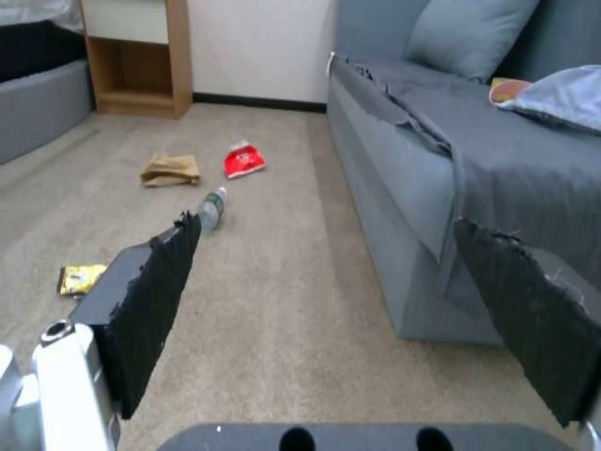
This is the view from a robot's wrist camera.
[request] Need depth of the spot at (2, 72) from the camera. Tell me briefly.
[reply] In this image, the depth of the spot at (2, 72) is roughly 40.6 inches.
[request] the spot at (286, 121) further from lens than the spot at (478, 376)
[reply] Yes.
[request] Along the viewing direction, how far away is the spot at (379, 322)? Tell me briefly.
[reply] Looking through the camera, the spot at (379, 322) is about 26.1 inches away.
